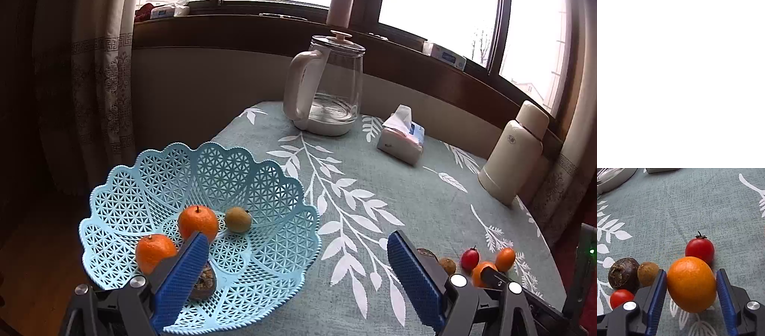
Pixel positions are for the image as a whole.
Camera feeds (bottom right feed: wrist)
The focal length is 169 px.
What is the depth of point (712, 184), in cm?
25.7
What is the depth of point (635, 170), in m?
0.443
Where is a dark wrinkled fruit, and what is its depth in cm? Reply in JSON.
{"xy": [623, 272], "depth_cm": 16.8}
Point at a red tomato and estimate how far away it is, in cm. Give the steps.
Position in the image: (699, 250)
Endpoints: (688, 242), (714, 252)
Size in pixels = sqrt((714 - 688)^2 + (252 - 242)^2) = 28 px
True size: about 2.7 cm
Distance from the camera = focal length * true size / size in pixels = 169 * 2.7 / 28 = 16.3 cm
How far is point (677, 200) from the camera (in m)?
0.259
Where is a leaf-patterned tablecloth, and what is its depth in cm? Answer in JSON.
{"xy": [693, 203], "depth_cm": 24.4}
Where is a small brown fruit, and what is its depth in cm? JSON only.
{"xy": [647, 273], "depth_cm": 15.9}
